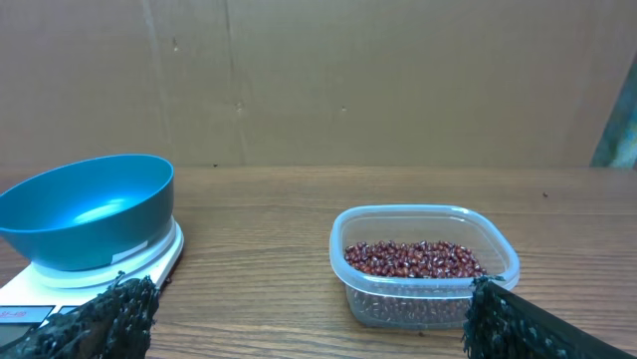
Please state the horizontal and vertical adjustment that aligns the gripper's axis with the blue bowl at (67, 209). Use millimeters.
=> left: 301; down: 124
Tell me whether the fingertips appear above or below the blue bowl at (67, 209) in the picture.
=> below
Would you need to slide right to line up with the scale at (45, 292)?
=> nope
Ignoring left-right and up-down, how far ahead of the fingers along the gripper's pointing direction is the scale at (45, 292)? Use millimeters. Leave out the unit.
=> 166
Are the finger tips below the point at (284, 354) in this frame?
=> nope
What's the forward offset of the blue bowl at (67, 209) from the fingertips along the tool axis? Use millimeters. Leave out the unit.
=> 261
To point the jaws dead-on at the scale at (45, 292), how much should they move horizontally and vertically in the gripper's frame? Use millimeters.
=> left: 266; down: 162
